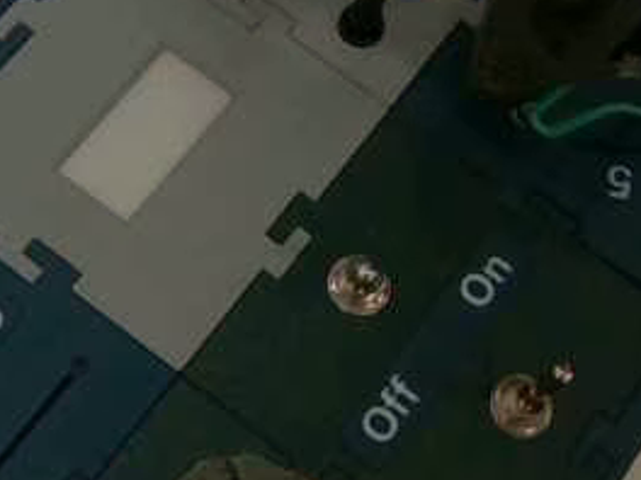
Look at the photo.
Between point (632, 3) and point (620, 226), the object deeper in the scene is point (620, 226).
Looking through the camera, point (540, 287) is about 30.2cm away.
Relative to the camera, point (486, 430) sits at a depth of 28.6cm.
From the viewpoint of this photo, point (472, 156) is 31.2cm away.
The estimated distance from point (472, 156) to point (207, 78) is 7.9cm.
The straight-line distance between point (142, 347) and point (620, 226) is 13.9cm.
